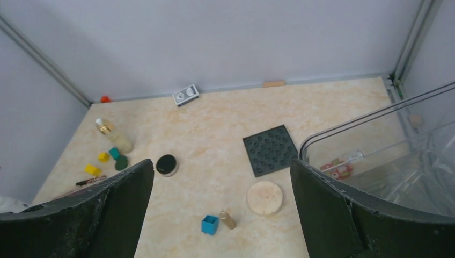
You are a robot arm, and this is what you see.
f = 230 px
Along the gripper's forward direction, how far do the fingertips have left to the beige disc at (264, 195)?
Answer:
16.2 centimetres
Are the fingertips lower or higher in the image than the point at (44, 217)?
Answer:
higher
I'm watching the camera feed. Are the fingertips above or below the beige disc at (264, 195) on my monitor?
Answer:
above
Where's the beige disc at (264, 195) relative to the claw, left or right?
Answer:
right
